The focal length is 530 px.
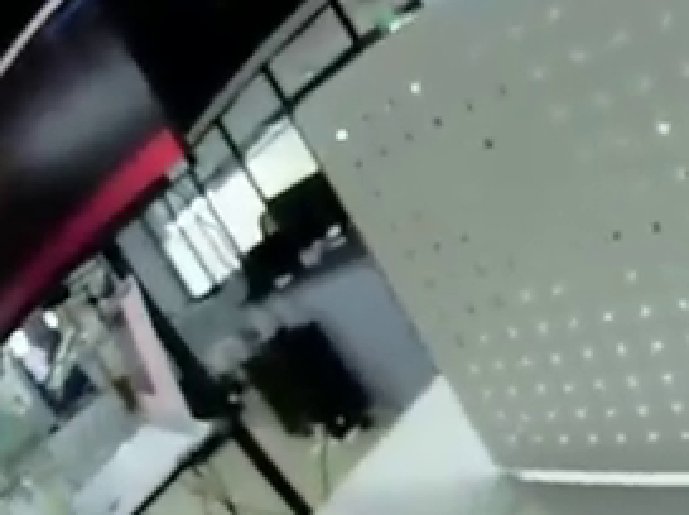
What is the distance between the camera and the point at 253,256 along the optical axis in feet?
10.11

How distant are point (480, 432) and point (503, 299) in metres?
0.15

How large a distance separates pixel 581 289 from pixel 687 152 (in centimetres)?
11.6

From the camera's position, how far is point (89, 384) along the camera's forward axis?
4246 millimetres

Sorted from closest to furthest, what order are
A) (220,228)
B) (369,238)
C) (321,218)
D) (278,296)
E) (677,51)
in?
(677,51) < (369,238) < (278,296) < (321,218) < (220,228)

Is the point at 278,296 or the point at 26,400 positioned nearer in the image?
the point at 278,296

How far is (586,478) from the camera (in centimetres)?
38.5

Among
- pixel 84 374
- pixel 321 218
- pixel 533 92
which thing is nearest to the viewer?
pixel 533 92

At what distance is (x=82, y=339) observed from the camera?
438.9 centimetres

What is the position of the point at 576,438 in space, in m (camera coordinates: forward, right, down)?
(0.371, 0.180, 0.138)

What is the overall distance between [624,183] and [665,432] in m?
0.18

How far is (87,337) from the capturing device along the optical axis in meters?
4.40

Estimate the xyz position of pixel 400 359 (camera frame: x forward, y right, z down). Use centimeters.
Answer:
(265.9, 27.9, 51.6)

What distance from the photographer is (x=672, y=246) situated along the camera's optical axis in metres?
0.26

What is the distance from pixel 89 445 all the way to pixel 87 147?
4046 millimetres

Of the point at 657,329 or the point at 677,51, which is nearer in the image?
the point at 677,51

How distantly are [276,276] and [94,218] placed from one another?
7.735 feet

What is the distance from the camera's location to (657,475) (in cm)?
33.7

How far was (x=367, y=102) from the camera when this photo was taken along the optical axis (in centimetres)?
35.5

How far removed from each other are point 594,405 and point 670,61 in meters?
0.25

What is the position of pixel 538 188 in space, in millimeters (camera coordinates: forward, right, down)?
(302, 113, -44)

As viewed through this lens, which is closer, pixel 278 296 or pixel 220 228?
pixel 278 296

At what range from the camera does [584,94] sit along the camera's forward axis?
25.6 centimetres
